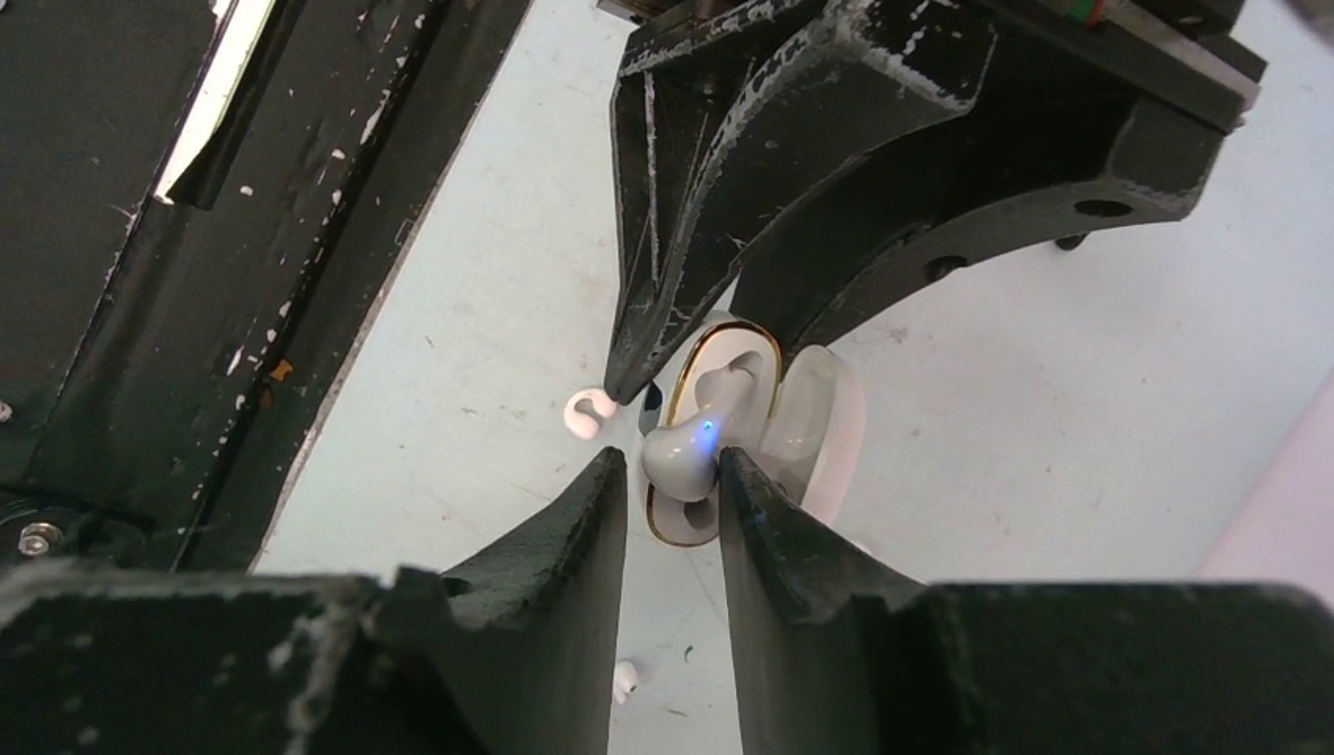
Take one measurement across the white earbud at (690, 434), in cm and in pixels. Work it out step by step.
Actual span ≈ 2.9 cm
Endpoints: (667, 494), (716, 371)
Span in the image = √((716 - 667)² + (494 - 371)²) = 132 px
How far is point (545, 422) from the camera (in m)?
0.352
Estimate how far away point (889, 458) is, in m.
0.440
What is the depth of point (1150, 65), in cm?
8.8
